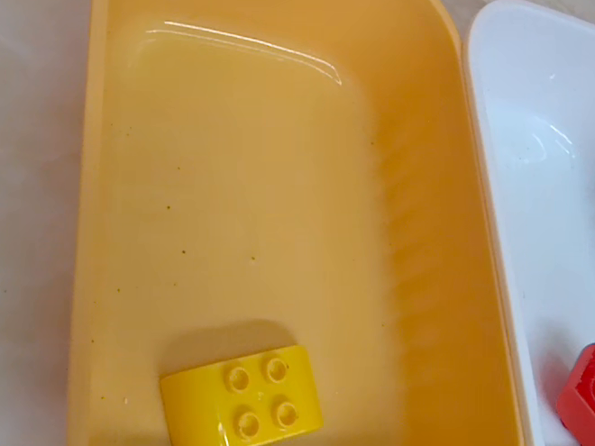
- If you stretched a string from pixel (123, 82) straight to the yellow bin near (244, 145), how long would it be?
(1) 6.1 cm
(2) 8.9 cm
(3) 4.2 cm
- 1
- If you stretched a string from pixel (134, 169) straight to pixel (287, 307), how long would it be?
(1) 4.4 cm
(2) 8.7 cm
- 2
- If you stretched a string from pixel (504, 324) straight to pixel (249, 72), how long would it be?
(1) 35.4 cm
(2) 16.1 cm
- 2
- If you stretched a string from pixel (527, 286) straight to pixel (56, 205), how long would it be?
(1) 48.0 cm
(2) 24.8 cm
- 2
